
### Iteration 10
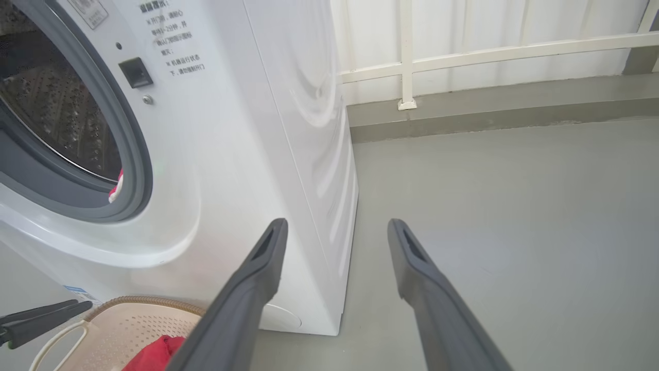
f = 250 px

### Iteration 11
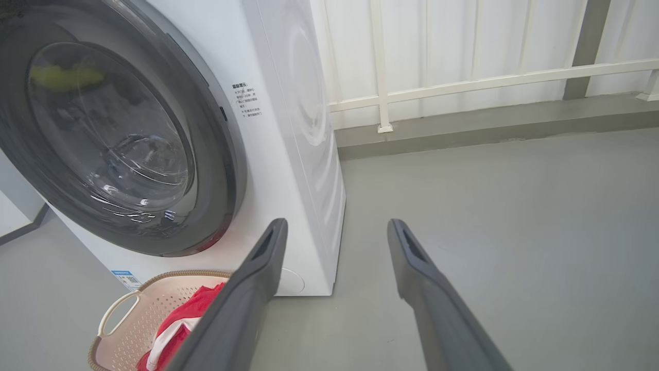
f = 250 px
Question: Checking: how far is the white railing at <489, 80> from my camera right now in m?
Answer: 0.986

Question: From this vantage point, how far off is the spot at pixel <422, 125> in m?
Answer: 1.147

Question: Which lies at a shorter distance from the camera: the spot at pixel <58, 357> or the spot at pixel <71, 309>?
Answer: spot at pixel <58, 357>

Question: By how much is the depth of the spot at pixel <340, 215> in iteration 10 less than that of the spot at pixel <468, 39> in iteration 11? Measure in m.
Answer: 0.493

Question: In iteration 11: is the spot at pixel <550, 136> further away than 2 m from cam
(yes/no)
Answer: no

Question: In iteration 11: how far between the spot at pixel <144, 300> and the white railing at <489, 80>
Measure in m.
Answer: 1.325

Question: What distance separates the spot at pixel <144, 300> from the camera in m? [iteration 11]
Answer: 0.544

